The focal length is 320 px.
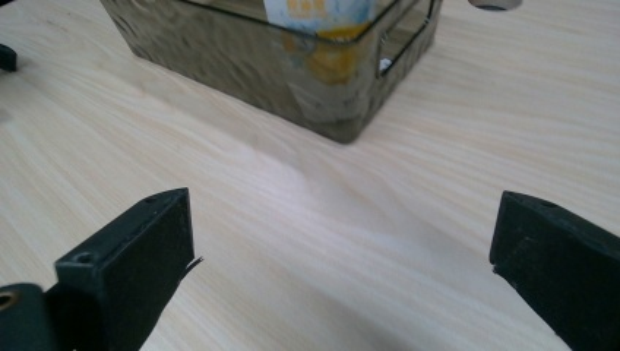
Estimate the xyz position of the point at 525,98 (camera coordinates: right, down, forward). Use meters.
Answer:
(0.155, -0.055, 0.227)

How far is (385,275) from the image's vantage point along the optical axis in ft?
0.54

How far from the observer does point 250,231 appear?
187 mm

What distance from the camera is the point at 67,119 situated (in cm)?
27.1

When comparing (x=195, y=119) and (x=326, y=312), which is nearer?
(x=326, y=312)

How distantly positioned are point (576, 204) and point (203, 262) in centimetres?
21.0

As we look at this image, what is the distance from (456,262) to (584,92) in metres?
0.17

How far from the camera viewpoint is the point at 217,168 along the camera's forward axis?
0.22m

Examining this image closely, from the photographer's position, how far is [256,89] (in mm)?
234

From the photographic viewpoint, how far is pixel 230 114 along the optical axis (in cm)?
25.1

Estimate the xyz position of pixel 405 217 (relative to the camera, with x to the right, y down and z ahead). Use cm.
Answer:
(5.5, 2.4, 18.2)

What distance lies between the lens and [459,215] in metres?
0.18

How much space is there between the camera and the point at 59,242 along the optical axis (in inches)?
7.78

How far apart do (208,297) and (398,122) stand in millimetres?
166

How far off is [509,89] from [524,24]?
96 mm

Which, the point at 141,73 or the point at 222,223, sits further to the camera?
the point at 141,73

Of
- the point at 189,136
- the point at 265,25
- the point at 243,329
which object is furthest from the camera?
the point at 189,136
